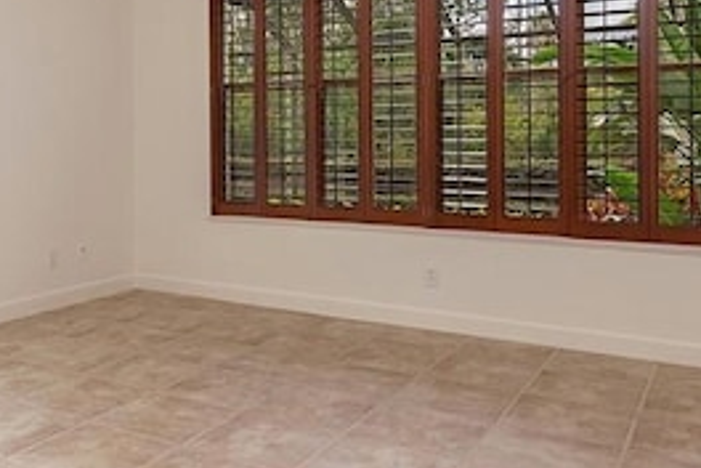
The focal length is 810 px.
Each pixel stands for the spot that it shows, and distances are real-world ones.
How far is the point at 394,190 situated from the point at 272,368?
1456 millimetres

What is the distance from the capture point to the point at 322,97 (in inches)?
203

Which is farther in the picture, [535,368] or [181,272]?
[181,272]

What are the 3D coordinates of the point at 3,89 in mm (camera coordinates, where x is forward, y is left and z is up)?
(4562, 2100, 871)

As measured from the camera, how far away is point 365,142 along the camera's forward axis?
5.03 metres

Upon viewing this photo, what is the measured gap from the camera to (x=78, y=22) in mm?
5125

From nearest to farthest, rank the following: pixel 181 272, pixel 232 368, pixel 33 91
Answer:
pixel 232 368 < pixel 33 91 < pixel 181 272

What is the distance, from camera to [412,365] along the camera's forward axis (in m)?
4.23

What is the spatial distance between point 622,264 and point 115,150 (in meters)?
3.28

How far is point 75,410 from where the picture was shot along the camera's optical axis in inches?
130

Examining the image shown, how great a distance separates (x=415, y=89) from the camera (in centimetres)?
486

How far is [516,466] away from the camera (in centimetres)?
307

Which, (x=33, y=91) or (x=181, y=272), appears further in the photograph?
(x=181, y=272)

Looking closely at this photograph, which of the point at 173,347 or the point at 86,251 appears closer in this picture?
the point at 173,347

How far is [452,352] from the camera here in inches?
178

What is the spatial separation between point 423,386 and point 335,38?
7.47ft

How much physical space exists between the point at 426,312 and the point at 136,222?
87.0 inches

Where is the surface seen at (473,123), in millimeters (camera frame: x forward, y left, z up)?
(4767, -661, 637)

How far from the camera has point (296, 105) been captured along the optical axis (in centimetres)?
523

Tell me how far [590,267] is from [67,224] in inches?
124

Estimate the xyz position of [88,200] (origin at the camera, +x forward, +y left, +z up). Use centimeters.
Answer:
(536, 180, 22)

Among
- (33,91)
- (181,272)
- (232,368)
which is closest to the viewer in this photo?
(232,368)

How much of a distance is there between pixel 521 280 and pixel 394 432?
1697 mm
